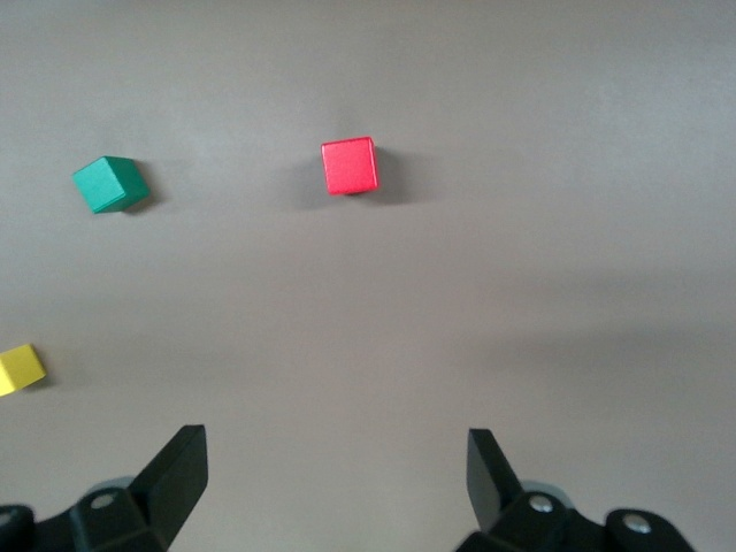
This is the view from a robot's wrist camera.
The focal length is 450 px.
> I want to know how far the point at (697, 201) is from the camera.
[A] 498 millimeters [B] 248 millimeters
[A]
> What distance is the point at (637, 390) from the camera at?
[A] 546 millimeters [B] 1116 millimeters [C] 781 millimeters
[A]
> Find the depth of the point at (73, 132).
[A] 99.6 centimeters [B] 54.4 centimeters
[B]
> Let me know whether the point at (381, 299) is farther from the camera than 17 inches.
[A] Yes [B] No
[A]
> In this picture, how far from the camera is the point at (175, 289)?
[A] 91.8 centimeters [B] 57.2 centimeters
[B]
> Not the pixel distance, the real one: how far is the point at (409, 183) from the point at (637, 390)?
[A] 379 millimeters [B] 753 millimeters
[A]
